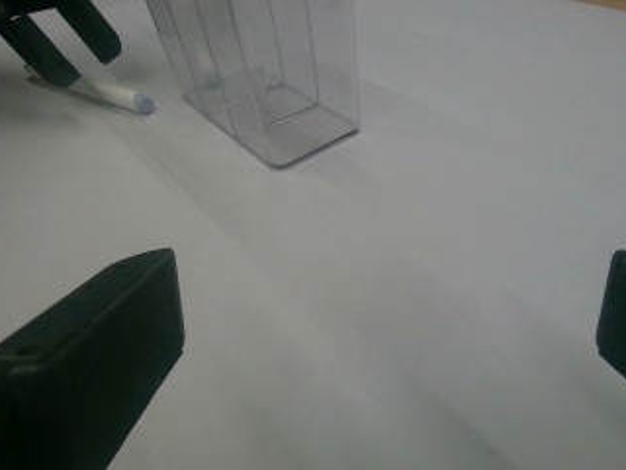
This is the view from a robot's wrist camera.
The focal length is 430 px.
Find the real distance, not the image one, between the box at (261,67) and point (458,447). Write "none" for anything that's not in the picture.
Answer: roughly 166mm
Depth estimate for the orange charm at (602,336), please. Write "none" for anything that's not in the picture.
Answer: none
